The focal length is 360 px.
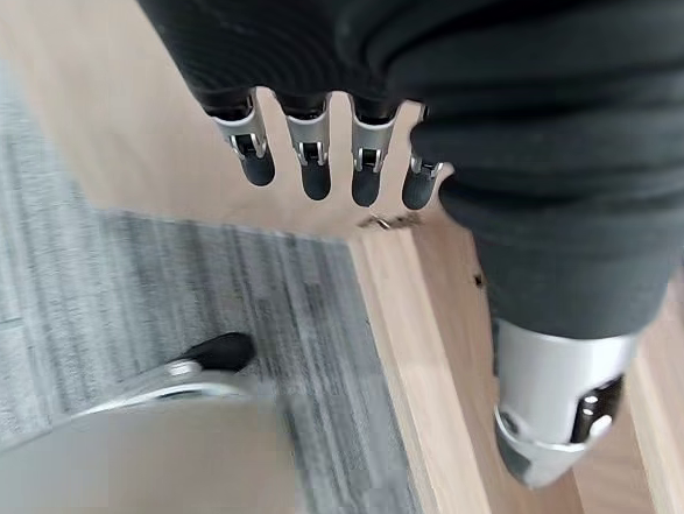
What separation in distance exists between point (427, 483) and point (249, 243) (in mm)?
541

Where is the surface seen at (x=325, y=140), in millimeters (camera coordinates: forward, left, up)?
(165, 7, 51)

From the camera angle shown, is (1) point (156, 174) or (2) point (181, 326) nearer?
(1) point (156, 174)

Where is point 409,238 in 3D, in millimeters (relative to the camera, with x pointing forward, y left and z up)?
(715, -132, 36)

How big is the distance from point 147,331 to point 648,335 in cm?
62.9

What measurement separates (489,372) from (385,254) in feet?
1.054

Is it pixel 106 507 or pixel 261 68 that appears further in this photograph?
pixel 106 507

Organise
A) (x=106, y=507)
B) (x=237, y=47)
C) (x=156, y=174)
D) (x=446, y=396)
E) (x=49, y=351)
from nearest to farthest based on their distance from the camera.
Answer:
(x=237, y=47) → (x=106, y=507) → (x=156, y=174) → (x=49, y=351) → (x=446, y=396)

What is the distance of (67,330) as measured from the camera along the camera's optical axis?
52.6 cm

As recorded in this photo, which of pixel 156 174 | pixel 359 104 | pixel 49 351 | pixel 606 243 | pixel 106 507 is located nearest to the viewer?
pixel 606 243

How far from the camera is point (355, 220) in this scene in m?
0.591

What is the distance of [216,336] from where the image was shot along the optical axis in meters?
0.600

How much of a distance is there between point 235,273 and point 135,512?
479mm

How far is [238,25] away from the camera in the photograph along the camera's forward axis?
6.6 cm

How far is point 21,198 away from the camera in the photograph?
543 millimetres

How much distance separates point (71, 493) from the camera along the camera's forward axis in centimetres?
17.0

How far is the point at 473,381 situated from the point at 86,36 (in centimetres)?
73.3

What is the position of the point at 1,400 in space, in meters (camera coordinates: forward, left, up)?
(0.481, 0.464, -0.196)

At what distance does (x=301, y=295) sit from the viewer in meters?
0.673

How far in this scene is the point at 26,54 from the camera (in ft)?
0.840

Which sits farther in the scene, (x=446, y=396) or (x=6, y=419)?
(x=446, y=396)

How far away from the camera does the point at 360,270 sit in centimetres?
70.5

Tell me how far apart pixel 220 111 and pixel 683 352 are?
0.444 m
